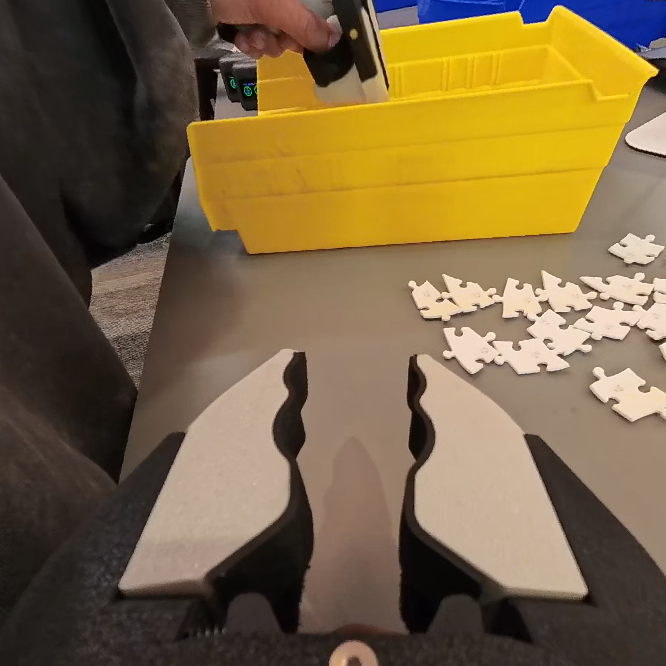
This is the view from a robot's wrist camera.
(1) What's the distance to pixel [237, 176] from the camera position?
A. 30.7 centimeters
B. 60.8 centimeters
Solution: A.
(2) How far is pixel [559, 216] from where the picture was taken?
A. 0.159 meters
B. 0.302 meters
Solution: B.
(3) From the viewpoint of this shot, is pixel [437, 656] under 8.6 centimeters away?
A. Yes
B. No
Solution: A.
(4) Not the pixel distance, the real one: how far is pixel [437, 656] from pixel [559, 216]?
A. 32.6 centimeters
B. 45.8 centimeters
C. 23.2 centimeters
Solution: A.
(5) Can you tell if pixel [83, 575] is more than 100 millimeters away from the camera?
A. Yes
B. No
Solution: B.
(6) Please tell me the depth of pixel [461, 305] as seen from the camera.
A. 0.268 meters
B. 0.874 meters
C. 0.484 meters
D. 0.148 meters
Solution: A.
